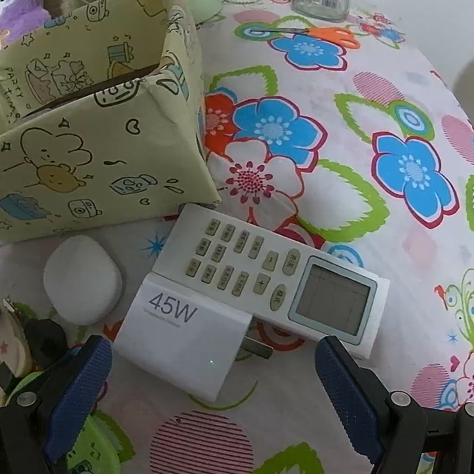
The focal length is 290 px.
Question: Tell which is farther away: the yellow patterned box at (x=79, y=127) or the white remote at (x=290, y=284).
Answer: The white remote

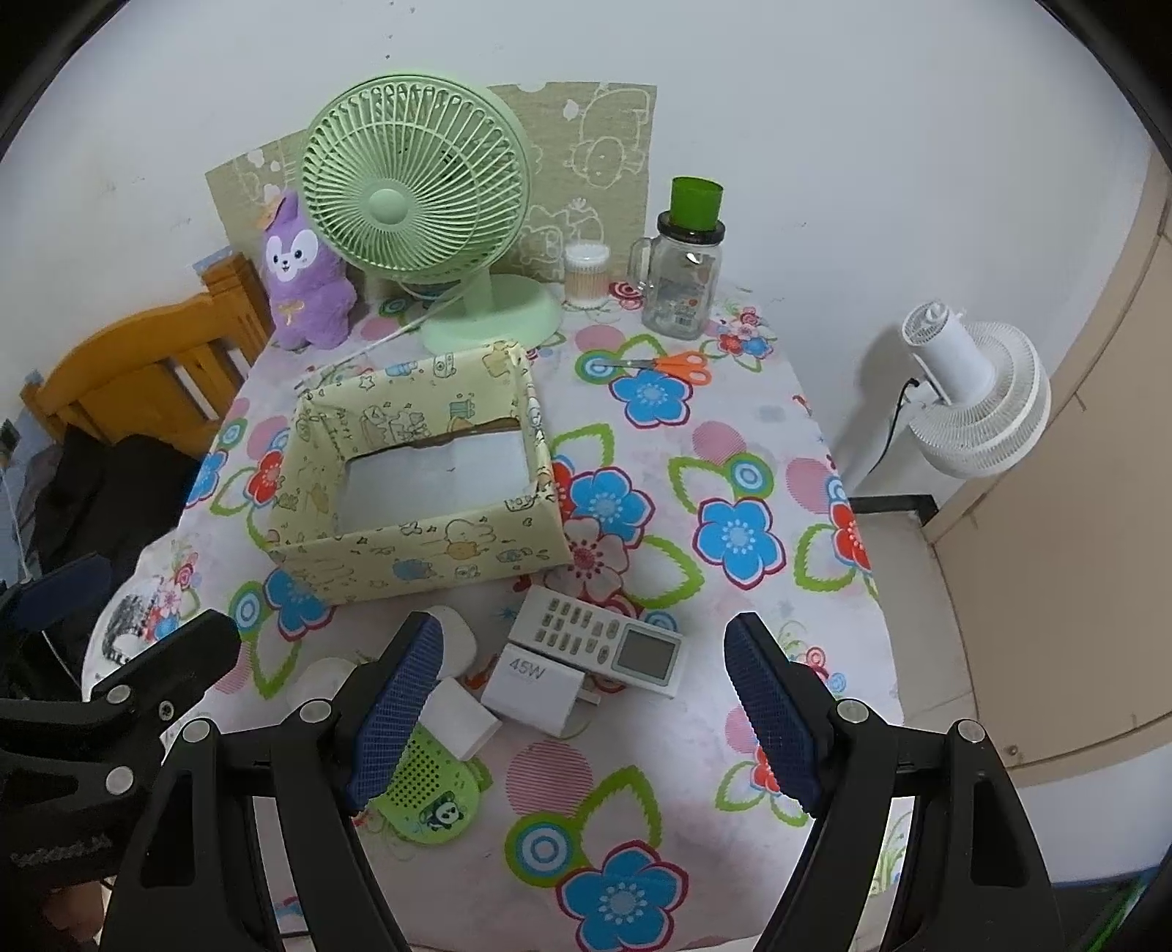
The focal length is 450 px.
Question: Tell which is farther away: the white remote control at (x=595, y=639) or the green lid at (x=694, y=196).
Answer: The green lid

